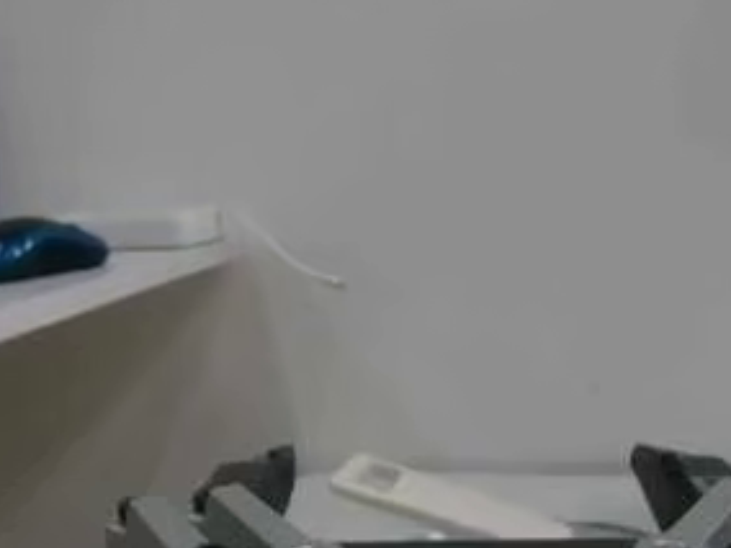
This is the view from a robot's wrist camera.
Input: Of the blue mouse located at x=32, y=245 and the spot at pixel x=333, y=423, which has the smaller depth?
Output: blue mouse located at x=32, y=245
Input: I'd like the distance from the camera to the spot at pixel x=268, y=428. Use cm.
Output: 75.8
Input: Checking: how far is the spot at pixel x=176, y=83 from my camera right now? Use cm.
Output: 72.4
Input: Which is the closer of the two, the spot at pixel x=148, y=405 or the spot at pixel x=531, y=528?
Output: spot at pixel x=531, y=528
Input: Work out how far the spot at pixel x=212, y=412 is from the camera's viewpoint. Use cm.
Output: 76.6
